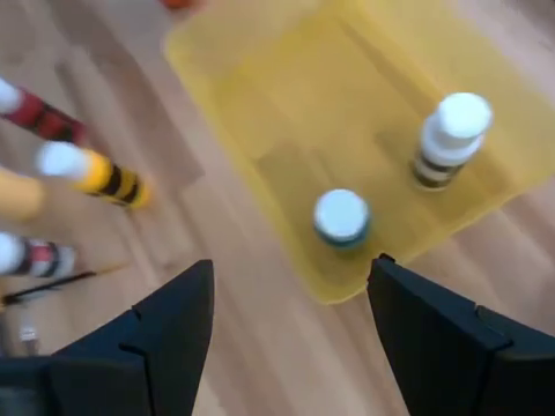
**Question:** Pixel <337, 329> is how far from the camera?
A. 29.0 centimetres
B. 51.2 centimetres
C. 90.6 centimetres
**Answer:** A

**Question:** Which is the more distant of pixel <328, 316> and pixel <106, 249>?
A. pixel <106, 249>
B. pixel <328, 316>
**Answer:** A

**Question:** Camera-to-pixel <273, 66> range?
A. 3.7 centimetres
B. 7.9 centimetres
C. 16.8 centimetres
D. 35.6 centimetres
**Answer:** D

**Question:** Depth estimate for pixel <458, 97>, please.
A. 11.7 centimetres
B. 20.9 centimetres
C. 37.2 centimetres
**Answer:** B

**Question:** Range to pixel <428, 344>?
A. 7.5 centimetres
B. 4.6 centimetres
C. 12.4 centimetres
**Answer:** A

